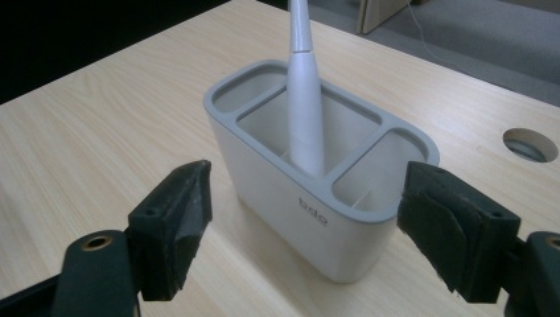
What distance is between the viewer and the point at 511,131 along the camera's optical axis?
12.62 inches

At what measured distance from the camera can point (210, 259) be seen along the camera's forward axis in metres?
0.242

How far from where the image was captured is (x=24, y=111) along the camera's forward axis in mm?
380

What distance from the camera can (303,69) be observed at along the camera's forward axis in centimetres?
18.6

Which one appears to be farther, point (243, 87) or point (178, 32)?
point (178, 32)

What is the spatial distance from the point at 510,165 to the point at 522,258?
0.950ft

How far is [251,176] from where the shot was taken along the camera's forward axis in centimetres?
20.2

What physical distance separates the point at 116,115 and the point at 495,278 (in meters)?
0.402

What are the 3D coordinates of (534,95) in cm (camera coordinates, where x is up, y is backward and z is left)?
(29.0, -132.2, -118.2)

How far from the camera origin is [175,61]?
1.432 feet

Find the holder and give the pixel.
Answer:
(284, 198)

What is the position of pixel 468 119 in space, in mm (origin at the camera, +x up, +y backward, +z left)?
(45, -331, -219)

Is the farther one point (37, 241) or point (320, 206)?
point (37, 241)

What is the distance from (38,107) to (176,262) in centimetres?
44.3

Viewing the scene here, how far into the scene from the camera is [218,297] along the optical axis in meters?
0.223

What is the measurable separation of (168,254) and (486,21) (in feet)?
7.462

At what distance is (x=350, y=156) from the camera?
159 mm

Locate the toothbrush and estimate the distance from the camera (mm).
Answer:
[304, 112], 195 mm

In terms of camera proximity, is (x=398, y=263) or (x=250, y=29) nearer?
(x=398, y=263)
